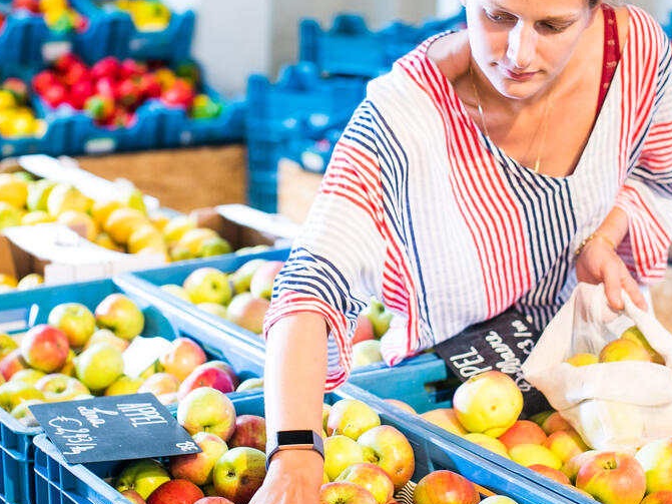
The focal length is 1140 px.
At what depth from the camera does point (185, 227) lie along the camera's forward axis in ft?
9.96

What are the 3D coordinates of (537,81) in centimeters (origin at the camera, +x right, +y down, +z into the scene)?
(28, -24, 160)

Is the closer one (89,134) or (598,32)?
(598,32)

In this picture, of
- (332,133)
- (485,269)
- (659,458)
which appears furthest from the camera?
(332,133)

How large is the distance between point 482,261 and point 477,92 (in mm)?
279

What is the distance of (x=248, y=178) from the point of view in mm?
5461

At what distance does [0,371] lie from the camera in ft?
7.32

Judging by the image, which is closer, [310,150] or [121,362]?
[121,362]

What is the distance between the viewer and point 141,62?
5.80 meters

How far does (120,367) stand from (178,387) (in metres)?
0.18

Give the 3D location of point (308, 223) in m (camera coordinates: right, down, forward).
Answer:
(-0.04, -0.04, 1.62)

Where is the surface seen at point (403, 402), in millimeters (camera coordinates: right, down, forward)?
(116, 260, 1975)

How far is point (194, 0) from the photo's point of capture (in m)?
5.87

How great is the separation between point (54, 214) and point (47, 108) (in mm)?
2236

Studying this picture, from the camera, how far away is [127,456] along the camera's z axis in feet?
5.13

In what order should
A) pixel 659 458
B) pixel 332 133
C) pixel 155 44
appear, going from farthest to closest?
1. pixel 155 44
2. pixel 332 133
3. pixel 659 458

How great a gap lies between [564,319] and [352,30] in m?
3.92

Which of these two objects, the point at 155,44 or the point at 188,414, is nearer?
the point at 188,414

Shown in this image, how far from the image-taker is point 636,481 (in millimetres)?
1546

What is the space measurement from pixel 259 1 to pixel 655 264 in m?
4.29

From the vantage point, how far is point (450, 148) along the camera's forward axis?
5.92ft

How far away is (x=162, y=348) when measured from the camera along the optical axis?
2.21m

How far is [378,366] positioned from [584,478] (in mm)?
514
